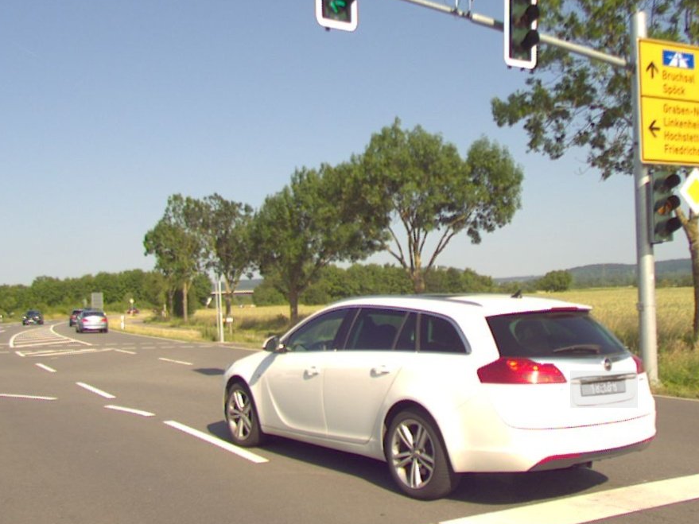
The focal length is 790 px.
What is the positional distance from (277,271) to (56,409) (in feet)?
127

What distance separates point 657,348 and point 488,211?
1217 inches

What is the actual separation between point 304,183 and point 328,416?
3912 centimetres

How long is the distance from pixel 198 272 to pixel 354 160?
43722 millimetres

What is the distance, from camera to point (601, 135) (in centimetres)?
2346

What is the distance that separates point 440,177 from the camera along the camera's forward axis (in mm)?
32443

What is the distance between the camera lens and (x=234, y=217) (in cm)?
5810

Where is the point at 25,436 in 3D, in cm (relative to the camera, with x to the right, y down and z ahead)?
(-372, 194, 905)

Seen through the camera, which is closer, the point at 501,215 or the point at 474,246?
the point at 501,215

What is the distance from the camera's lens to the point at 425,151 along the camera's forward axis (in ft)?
108

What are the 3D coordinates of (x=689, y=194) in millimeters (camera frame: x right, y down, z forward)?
(5848, -1124, 13728)

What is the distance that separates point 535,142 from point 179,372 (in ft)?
43.9

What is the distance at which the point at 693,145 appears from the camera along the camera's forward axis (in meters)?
13.8

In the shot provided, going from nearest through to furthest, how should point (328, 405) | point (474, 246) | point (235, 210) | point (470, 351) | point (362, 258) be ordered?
1. point (470, 351)
2. point (328, 405)
3. point (474, 246)
4. point (362, 258)
5. point (235, 210)

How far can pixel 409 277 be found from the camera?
35.2 m

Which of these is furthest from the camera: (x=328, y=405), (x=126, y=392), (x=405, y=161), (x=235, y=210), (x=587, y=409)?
(x=235, y=210)

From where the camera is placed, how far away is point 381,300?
6.52m

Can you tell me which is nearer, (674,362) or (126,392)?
(674,362)

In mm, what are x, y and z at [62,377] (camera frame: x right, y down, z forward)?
(-6168, 2406, 16975)

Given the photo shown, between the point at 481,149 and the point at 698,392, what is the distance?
29.4 metres

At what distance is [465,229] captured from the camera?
3835cm

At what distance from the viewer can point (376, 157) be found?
107 feet

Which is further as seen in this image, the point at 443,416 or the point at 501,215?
the point at 501,215
